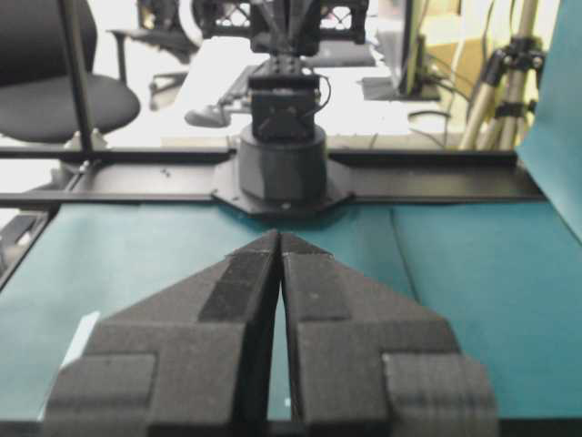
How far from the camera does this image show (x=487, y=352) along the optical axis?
0.56m

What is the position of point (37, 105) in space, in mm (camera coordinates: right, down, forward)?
(-792, -387, 1873)

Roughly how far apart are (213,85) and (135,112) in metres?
0.55

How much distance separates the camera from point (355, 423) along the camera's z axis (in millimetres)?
77

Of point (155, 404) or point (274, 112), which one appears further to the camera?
point (274, 112)

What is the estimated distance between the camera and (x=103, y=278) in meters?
0.66

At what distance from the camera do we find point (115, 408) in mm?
78

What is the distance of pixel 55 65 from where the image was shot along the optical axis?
2048mm

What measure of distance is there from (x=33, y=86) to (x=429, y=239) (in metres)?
1.75

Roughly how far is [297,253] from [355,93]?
1324mm

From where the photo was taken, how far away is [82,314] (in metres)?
0.60

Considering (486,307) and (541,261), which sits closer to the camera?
(486,307)

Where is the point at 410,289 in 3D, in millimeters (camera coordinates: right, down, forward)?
(134, 68, 642)

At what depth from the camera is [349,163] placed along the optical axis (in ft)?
3.06

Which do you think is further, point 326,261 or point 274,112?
point 274,112

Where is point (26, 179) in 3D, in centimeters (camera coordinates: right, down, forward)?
(-38.5, -7.0, 87.4)

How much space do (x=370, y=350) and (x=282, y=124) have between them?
25.53 inches

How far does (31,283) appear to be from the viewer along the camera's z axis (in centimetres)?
64.8

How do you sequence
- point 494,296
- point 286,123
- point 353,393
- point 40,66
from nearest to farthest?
point 353,393, point 494,296, point 286,123, point 40,66

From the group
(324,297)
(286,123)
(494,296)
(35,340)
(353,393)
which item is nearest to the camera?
(353,393)

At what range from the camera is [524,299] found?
0.63 metres

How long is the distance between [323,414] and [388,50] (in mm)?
1334
